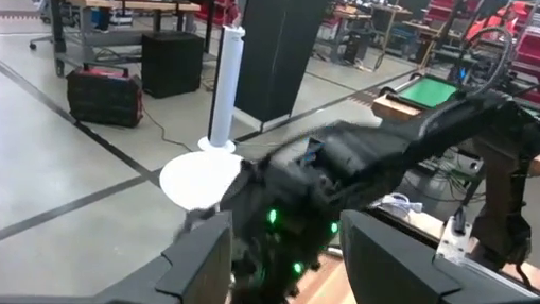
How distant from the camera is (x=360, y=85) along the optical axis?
537.5cm

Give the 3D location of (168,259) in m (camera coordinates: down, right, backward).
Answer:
(0.022, -0.021, -0.070)

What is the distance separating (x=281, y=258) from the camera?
348 mm

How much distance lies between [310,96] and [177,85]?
1.772 meters

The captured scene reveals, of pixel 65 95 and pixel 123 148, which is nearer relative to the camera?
pixel 123 148

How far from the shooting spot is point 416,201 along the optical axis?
2.487m

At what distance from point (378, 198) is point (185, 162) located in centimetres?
100.3

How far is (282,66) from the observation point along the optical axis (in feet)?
10.620

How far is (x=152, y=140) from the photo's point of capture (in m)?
2.796

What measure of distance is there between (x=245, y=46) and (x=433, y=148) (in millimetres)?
3099

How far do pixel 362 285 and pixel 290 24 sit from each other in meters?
3.153

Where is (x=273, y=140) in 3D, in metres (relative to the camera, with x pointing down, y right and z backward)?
(-0.102, 0.029, -3.266)

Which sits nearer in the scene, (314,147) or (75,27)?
(314,147)

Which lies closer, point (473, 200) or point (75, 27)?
point (473, 200)

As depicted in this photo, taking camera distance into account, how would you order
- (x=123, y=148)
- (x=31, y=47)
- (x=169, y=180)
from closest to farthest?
(x=169, y=180)
(x=123, y=148)
(x=31, y=47)

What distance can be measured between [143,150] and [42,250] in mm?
1147

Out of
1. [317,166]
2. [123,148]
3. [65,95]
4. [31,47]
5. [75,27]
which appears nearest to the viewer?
[317,166]

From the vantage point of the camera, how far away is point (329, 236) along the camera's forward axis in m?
0.353

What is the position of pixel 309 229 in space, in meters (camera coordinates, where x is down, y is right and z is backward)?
(0.077, 0.039, -0.343)

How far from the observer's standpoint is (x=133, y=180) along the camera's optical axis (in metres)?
2.264

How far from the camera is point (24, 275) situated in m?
1.457

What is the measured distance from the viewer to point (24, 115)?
2.742 metres

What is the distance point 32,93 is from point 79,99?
679 mm
